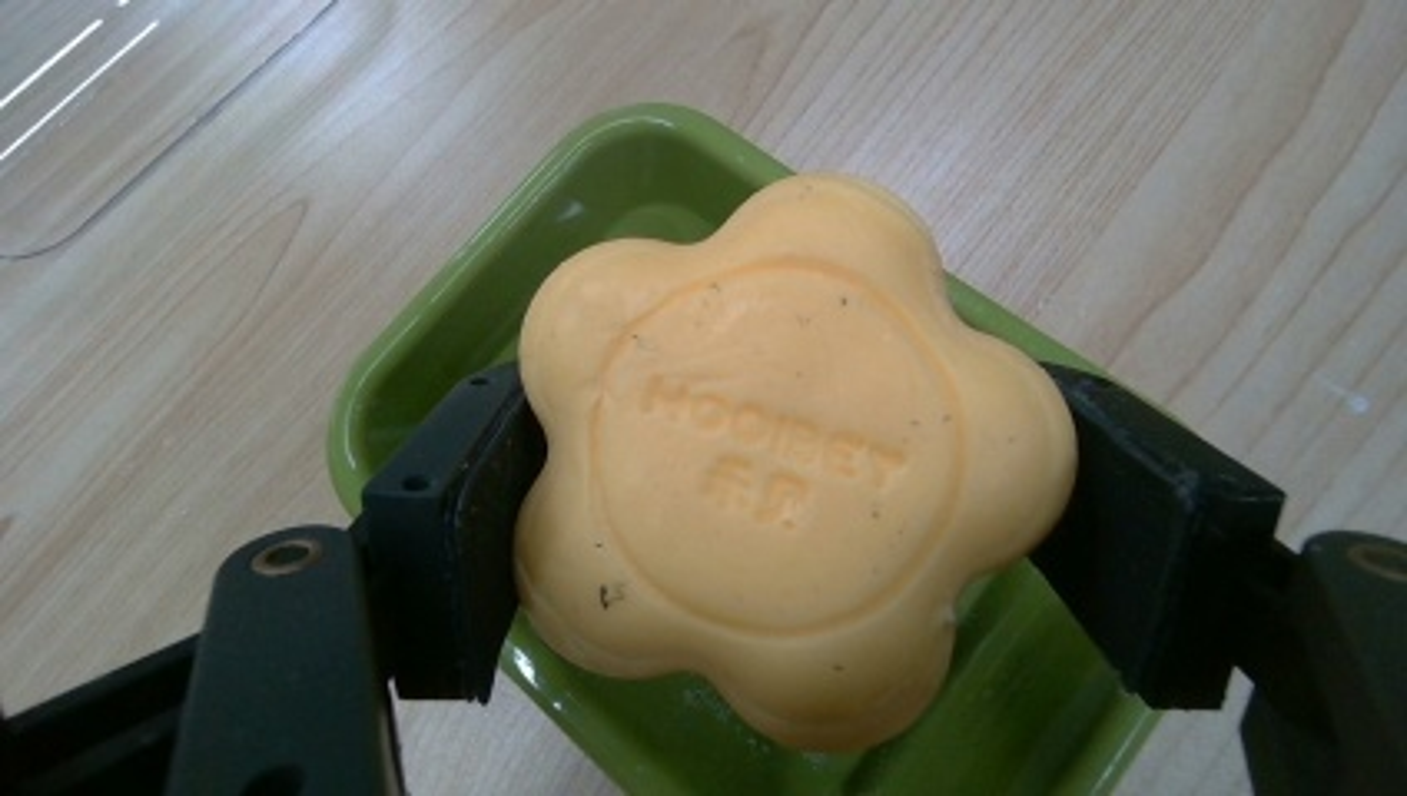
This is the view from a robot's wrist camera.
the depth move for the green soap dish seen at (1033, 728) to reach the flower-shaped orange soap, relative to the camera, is closer
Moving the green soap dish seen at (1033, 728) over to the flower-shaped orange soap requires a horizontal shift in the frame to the left.
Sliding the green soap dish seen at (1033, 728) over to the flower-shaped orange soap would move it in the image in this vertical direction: up.
